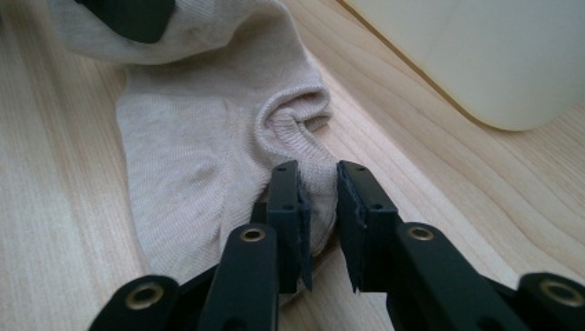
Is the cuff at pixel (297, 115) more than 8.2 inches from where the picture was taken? No.
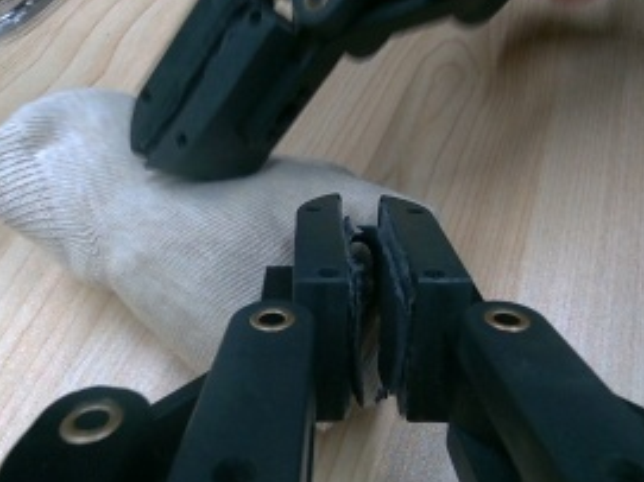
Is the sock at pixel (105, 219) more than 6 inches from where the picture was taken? No.
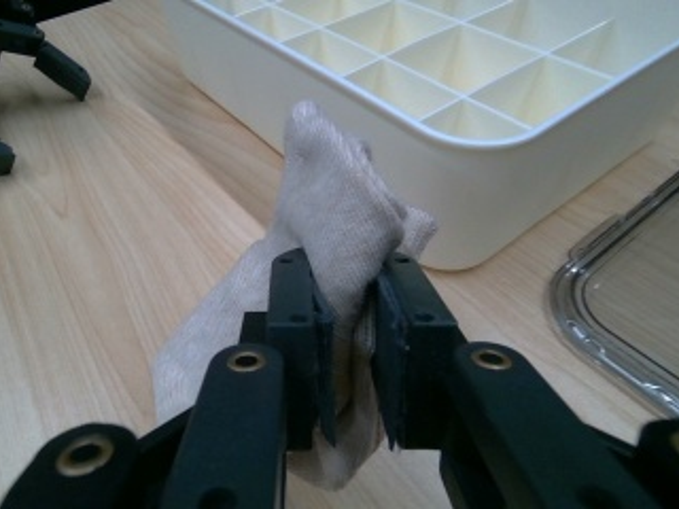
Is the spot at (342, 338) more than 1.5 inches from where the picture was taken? Yes.
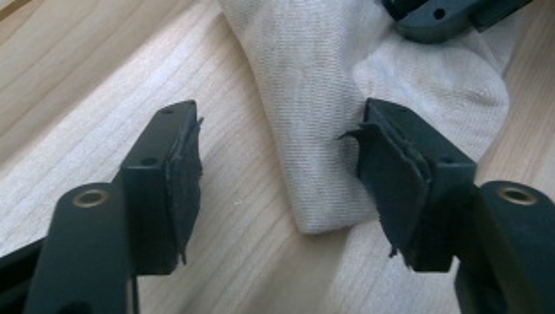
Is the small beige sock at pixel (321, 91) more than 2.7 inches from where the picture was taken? Yes.
